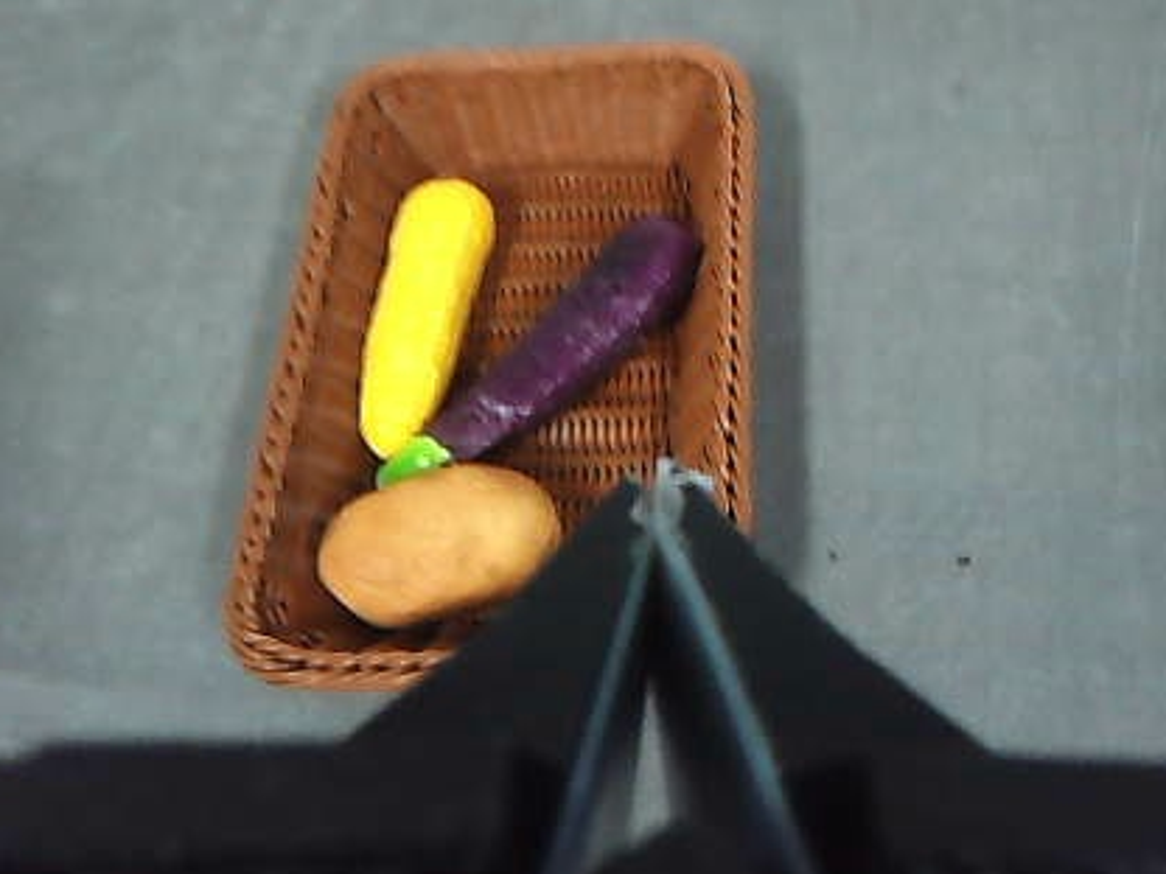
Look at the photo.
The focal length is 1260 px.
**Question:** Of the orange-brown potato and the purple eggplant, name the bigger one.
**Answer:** Going with the purple eggplant.

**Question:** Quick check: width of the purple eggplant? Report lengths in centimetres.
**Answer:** Maybe 3.4 cm.

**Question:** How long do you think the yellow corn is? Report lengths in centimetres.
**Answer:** Looks like 12.7 cm.

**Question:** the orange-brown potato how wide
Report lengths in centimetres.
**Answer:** About 5.4 cm, judging by the image.

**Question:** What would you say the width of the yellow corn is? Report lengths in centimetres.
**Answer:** I'd estimate 4.1 cm.

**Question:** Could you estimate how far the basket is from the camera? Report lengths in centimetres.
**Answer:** It's 56.9 cm away.

